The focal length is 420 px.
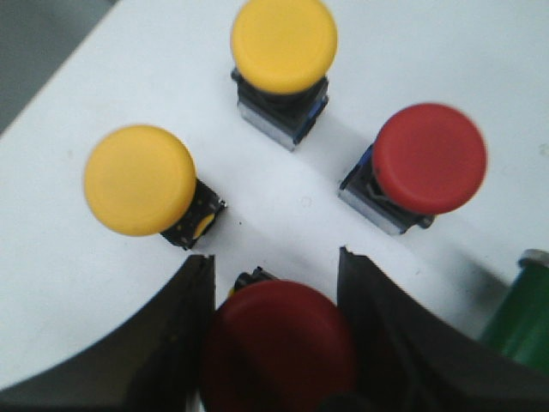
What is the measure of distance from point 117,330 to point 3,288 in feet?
0.551

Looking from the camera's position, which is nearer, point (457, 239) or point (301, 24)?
point (301, 24)

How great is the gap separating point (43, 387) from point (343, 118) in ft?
0.623

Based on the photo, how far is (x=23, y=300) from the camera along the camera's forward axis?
0.686 feet

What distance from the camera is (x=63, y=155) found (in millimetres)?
222

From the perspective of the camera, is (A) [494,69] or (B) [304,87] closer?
(B) [304,87]

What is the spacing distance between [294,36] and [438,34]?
121 mm

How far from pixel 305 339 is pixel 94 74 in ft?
0.635

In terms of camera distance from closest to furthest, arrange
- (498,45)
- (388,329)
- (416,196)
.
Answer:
(388,329)
(416,196)
(498,45)

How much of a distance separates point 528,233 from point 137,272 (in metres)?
0.197

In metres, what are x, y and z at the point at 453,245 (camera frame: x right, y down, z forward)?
(0.089, 0.029, 0.212)

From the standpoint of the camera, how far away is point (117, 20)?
0.776 feet

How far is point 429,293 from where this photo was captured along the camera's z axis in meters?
0.208

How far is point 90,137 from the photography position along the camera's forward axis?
0.224 m

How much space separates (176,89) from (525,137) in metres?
0.187

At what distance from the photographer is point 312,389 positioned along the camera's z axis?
0.098 metres

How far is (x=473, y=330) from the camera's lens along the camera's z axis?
0.670ft

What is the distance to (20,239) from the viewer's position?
0.214 metres

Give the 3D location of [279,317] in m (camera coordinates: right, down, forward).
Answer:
(0.001, 0.032, 0.104)

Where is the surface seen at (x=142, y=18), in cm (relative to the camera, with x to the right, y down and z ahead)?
(-7.4, -9.4, 23.7)

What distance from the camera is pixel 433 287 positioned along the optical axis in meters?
0.209

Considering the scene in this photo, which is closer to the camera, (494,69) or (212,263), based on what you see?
(212,263)

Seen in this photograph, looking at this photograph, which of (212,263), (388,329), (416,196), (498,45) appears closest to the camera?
(388,329)
